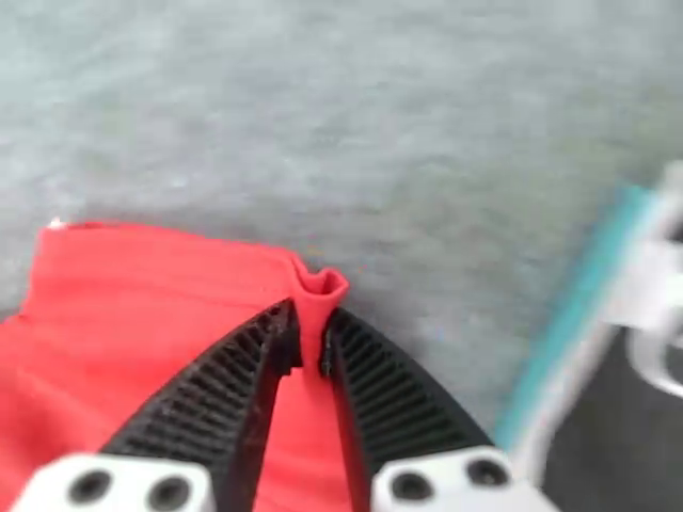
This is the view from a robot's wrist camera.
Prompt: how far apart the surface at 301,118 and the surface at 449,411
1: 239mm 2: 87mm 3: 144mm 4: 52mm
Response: 2

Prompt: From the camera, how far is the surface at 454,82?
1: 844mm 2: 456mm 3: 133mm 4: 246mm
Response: 3

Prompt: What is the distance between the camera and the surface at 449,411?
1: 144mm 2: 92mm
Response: 2

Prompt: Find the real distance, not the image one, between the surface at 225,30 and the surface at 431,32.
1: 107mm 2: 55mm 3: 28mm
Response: 2

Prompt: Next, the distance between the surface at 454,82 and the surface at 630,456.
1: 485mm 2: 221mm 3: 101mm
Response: 3

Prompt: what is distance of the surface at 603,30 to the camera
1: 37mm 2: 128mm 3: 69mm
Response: 2

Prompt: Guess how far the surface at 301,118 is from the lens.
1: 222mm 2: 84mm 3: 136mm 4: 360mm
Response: 3

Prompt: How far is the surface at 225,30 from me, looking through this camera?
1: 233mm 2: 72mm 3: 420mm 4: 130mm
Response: 4

